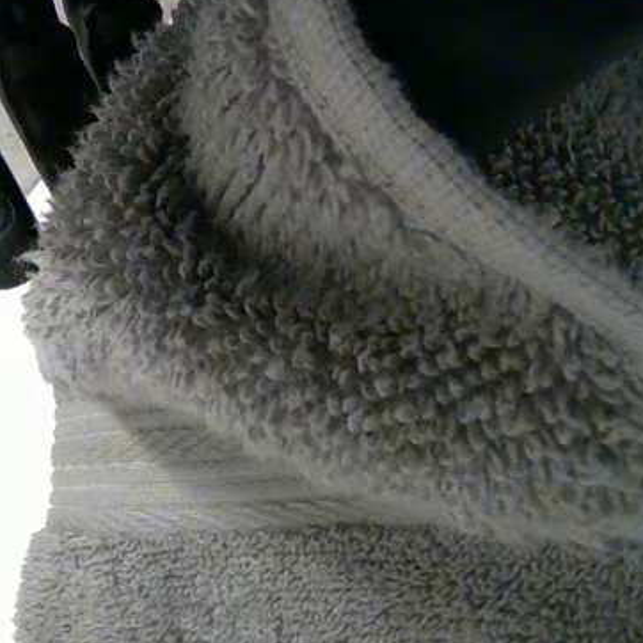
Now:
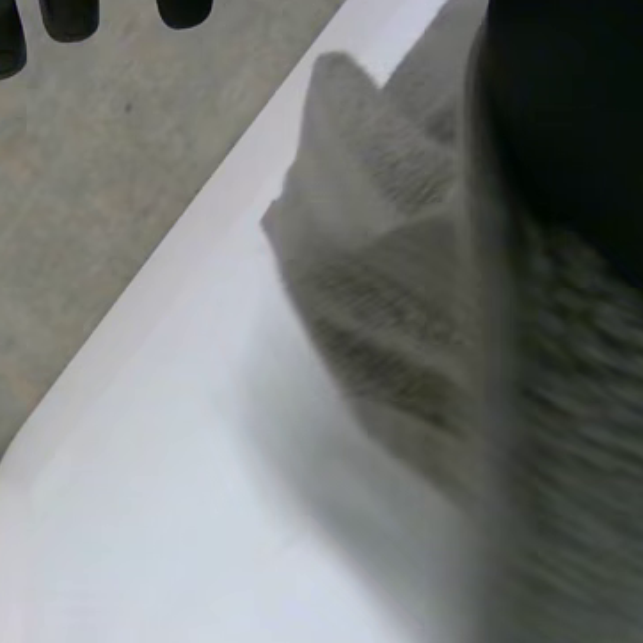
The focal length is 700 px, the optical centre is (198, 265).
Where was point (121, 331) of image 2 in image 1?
out of view
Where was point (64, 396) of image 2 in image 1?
out of view
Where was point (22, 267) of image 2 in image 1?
out of view
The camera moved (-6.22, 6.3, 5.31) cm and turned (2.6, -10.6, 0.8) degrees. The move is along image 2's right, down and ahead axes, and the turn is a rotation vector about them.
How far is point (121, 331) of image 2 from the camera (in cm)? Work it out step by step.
In image 1: out of view, so can't triangulate
Depth ≈ 57.6 cm
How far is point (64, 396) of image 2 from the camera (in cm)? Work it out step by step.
In image 1: out of view, so can't triangulate
Depth ≈ 59.9 cm
